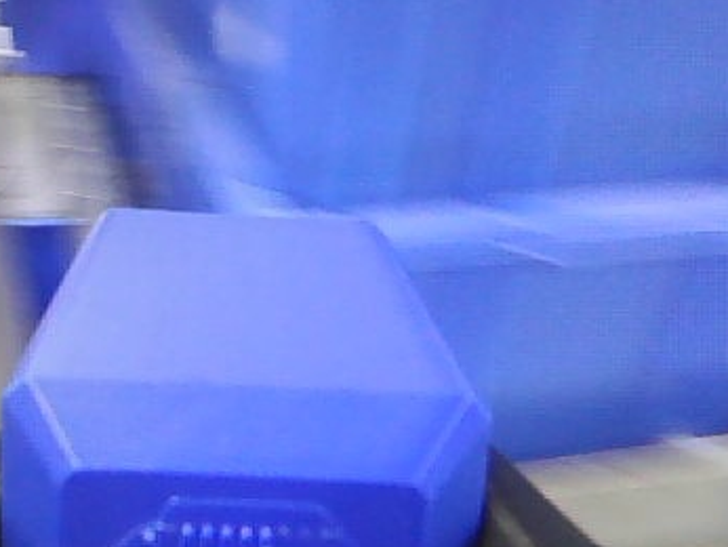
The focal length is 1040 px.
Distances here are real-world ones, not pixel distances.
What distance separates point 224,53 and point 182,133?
0.042m

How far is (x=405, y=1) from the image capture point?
401 mm

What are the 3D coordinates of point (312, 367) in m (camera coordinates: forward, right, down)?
(0.099, -0.005, 0.009)

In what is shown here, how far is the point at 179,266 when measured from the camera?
0.120 m

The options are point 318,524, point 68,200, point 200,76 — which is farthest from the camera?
point 68,200

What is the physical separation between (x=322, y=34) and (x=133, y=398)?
0.325 meters

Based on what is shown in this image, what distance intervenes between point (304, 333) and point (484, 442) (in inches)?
0.80

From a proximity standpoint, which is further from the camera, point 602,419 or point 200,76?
point 602,419

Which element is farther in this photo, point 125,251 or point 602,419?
point 602,419

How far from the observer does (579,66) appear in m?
0.445

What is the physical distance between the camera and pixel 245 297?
0.112m

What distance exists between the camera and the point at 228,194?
1.401ft

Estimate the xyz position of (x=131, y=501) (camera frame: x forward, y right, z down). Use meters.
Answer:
(0.084, -0.019, 0.019)

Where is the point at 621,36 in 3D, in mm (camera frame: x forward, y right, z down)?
(444, 105, -98)

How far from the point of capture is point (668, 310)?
1.715 ft

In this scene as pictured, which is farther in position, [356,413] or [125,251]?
[125,251]

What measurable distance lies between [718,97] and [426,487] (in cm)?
43.4

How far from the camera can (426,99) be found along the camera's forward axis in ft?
1.408

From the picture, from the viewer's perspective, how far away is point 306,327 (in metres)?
0.106

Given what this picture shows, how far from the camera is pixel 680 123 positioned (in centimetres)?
48.6

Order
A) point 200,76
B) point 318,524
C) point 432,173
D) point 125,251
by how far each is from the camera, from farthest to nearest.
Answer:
point 200,76 > point 432,173 > point 125,251 > point 318,524

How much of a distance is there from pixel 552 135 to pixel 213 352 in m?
0.379
